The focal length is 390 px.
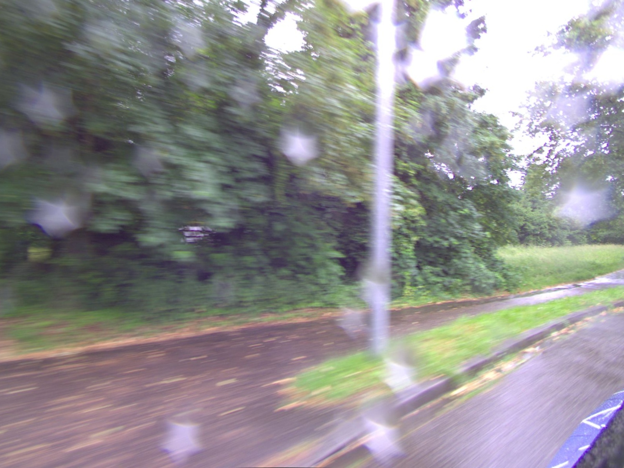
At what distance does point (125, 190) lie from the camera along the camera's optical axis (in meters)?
5.95

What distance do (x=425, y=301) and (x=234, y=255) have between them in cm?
655

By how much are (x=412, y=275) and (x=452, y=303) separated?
1587 mm

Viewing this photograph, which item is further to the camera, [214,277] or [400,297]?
[400,297]

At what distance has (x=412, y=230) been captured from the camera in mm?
13881

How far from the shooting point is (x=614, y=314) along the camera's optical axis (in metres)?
7.84

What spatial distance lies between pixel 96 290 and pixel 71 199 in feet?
8.73

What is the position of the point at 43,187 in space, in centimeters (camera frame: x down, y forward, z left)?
(-76, 628, 458)

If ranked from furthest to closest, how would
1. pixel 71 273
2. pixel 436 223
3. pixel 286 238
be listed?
pixel 436 223 → pixel 286 238 → pixel 71 273

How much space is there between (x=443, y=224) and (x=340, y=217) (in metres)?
4.12

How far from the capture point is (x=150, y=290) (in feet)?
22.9

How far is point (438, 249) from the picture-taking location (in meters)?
14.7

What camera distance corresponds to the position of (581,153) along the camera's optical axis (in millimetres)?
22600

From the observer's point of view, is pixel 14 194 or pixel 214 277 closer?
pixel 14 194

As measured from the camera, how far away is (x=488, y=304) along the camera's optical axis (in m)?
13.5

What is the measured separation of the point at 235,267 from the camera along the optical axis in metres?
9.03

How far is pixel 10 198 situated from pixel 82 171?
126 cm

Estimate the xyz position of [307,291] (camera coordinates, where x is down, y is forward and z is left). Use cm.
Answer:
(138, 965, 12)

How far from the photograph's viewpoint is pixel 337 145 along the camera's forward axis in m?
6.83

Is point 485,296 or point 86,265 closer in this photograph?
point 86,265

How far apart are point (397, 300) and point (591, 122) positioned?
1691 cm

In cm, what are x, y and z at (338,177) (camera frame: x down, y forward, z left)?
(-102, 724, -48)

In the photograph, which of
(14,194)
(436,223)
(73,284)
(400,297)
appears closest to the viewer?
(14,194)
